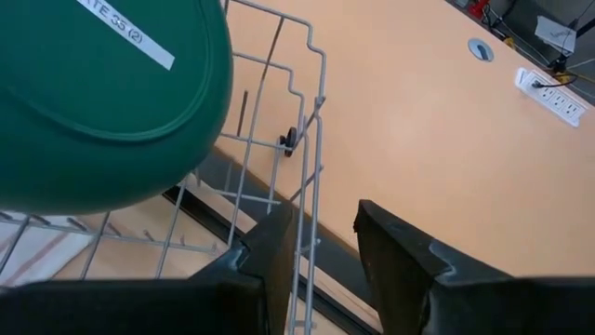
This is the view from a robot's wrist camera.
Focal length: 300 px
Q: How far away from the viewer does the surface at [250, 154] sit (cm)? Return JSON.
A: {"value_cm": 42.6}
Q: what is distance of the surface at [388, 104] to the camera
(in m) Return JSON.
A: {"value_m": 0.550}
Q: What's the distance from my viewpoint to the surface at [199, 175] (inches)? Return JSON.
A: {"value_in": 15.4}
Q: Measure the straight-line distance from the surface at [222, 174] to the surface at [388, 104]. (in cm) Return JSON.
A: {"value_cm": 32.8}
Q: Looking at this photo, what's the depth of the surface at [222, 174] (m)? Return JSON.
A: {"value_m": 0.402}
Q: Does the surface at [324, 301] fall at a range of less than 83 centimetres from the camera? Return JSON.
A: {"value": true}
